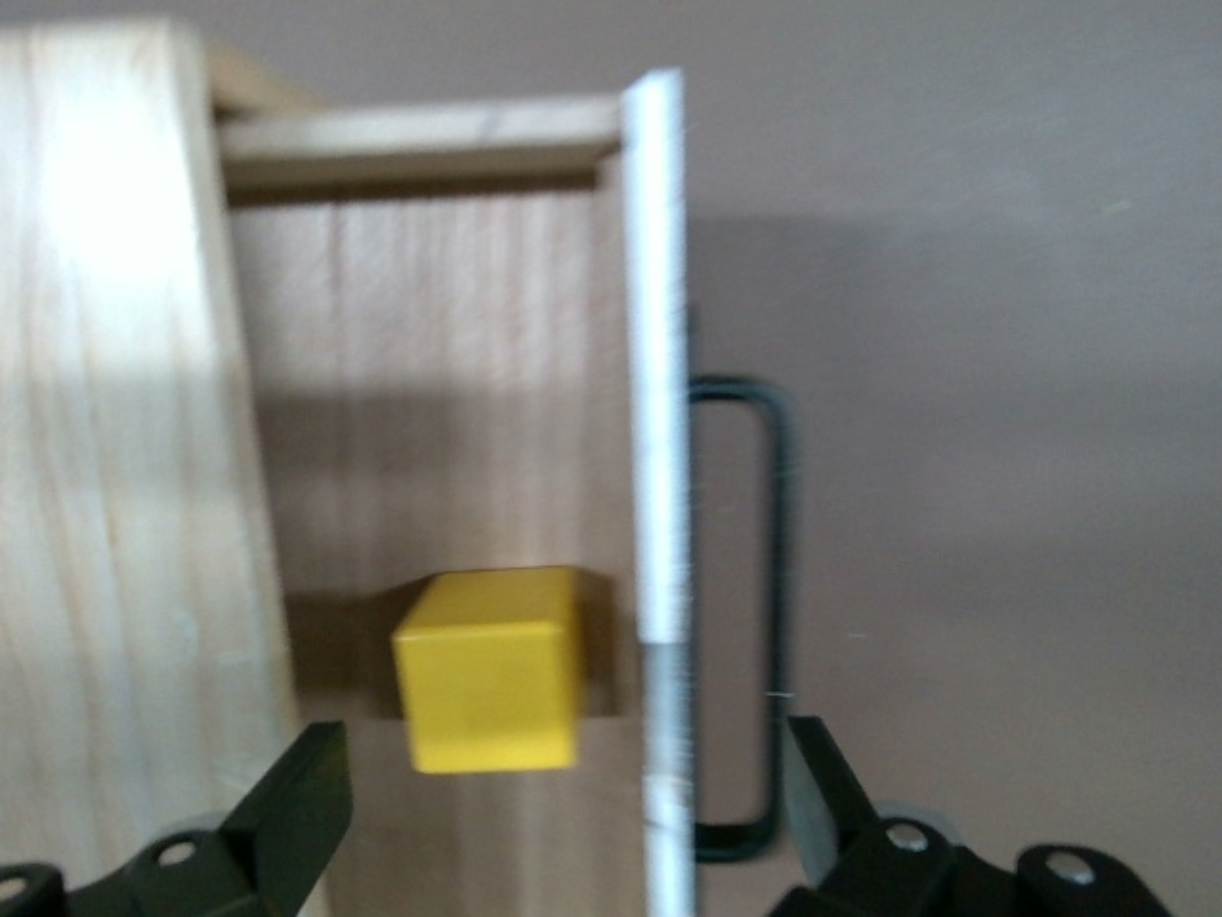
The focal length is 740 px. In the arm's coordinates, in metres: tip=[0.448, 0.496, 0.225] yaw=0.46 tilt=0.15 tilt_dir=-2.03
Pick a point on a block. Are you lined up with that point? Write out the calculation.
Block: pixel (489, 639)
Spot straight below the gripper: (612, 583)
Error right in the picture ≈ -0.031 m
Error up in the picture ≈ -0.001 m
Picture right, in the arm's axes = (cos(yaw), sin(yaw)) = (cos(0.46), sin(0.46)) = (0.896, 0.444)
Picture up, in the arm's axes = (-sin(yaw), cos(yaw)) = (-0.444, 0.896)
Move = error right × picture right + error up × picture up = -0.031 × (0.896, 0.444) + (-0.001) × (-0.444, 0.896) = (-0.027, -0.015) m
Target = tip + move = (0.448, 0.496) + (-0.027, -0.015) = (0.421, 0.481) m
Distance to move = √((-0.027)² + (-0.015)²) = 0.031 m
Lined up (within 0.02 m)? 0.031 ≥ 0.02, so no
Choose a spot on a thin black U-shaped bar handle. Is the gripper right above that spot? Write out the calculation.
Thin black U-shaped bar handle: pixel (732, 841)
Spot straight below the gripper: (612, 583)
Error right in the picture ≈ 0.041 m
Error up in the picture ≈ -0.090 m
Picture right, in the arm's axes = (cos(yaw), sin(yaw)) = (cos(0.46), sin(0.46)) = (0.896, 0.444)
Picture up, in the arm's axes = (-sin(yaw), cos(yaw)) = (-0.444, 0.896)
Move = error right × picture right + error up × picture up = 0.041 × (0.896, 0.444) + (-0.090) × (-0.444, 0.896) = (0.077, -0.062) m
Target = tip + move = (0.448, 0.496) + (0.077, -0.062) = (0.525, 0.434) m
Distance to move = √(0.077² + (-0.062)²) = 0.099 m
Lined up (within 0.02 m)? 0.099 ≥ 0.02, so no
